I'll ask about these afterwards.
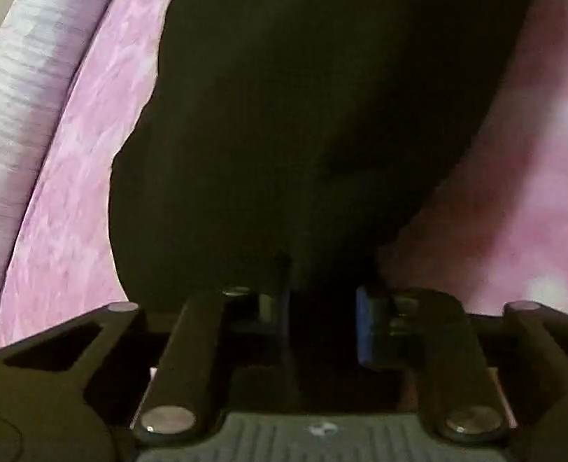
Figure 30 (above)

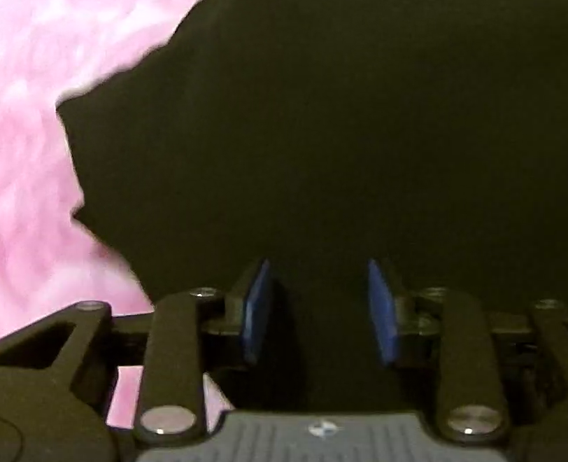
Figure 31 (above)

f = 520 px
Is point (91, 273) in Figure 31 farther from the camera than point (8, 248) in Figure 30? No.
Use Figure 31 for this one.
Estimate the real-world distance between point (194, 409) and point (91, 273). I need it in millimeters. 163mm.
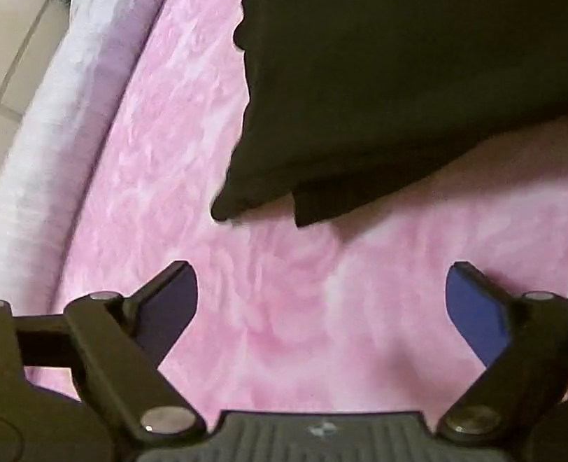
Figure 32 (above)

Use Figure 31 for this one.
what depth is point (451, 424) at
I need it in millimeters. 64mm.
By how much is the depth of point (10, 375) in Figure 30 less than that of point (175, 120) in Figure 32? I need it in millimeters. 435mm.
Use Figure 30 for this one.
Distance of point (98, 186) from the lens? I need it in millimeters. 453mm.
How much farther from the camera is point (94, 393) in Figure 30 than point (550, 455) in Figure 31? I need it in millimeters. 23mm.
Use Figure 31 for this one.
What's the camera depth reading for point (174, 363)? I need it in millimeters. 82mm.
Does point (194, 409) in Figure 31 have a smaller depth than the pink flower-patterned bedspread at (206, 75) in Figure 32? Yes.
